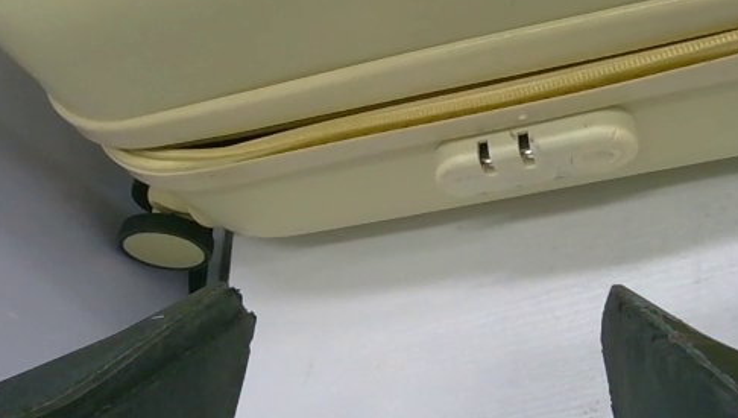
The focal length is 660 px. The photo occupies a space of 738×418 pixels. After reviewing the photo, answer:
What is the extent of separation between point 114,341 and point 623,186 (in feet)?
0.90

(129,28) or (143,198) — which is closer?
(129,28)

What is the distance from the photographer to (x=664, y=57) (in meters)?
0.21

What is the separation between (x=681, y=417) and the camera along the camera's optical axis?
92mm

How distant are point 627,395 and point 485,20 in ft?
0.45

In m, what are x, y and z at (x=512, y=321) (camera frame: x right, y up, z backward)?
(0.070, -0.054, -0.311)

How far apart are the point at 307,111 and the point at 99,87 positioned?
0.08 metres

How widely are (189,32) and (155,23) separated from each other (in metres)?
0.01

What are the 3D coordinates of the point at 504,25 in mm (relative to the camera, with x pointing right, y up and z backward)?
(46, 61, -217)

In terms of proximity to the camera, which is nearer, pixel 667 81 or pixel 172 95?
pixel 667 81

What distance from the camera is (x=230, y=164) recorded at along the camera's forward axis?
28.0 centimetres

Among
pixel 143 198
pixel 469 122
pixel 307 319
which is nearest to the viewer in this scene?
pixel 469 122

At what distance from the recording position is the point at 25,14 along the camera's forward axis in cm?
24.5

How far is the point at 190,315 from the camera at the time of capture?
12.4cm

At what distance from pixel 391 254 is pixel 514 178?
4.53 inches

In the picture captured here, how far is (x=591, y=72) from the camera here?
221 mm

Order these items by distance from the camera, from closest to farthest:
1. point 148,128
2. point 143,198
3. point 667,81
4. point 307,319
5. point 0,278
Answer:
point 667,81 → point 148,128 → point 0,278 → point 307,319 → point 143,198

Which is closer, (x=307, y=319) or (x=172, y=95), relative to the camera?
(x=172, y=95)

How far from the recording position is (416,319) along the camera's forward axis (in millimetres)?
334

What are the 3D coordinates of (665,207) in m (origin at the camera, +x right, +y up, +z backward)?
(0.145, 0.001, -0.306)

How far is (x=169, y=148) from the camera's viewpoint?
0.953ft

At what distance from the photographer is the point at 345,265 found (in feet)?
1.22

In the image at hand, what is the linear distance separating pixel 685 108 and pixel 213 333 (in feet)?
0.64
